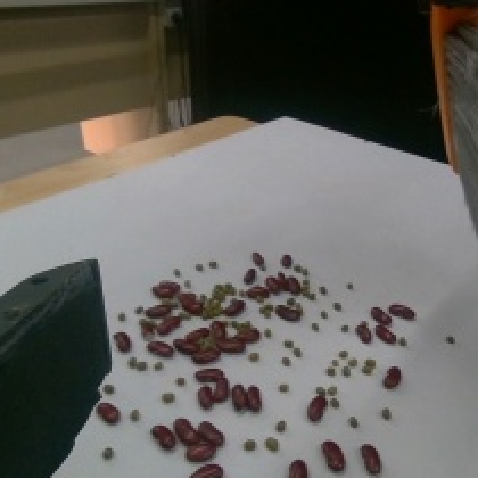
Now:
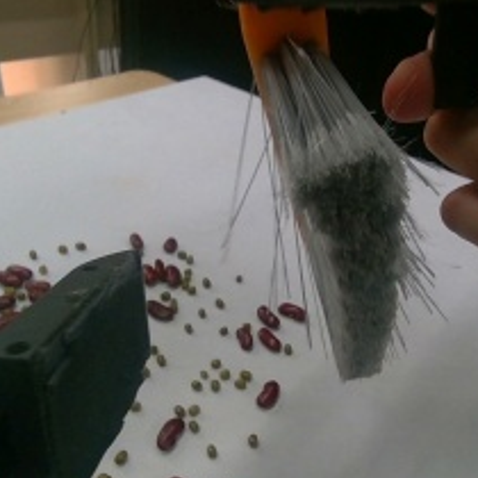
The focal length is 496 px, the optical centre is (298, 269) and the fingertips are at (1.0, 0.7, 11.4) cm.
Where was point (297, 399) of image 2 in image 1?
[417, 381]
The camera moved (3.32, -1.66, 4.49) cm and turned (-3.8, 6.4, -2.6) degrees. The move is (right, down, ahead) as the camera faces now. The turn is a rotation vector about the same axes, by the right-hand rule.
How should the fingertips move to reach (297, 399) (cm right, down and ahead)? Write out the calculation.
In image 1: (417, 381)
Lens distortion: small
With the camera's turn undone = (417, 381) rotated by (3.8, -6.4, 2.6) degrees = (354, 349)
Disparity in x = 354 − 297 = 57 px
Pixels from centre = 354 − 298 = 56 px
Depth = (focal length × move right − pixels from centre × move ahead) ÷ disparity = (496 × 3.32 − 56 × 4.49) ÷ 57 = (1646.72 − 251.44) ÷ 57 = 1395.28 ÷ 57 = 24.5 cm
Right of the camera = (x − centre x) × depth ÷ focal length = (297 − 298) × 24.5 ÷ 496 = 0.0 cm
Down from the camera = (y − centre y) × depth ÷ focal length = (399 − 269) × 24.5 ÷ 496 = 6.4 cm
From the fingertips = (right, down, depth) − fingertips = (0.0, 6.4, 24.5) − (1.0, 0.7, 11.4) = (-1.0, 5.7, 13.1) cm
Between the fingers? no
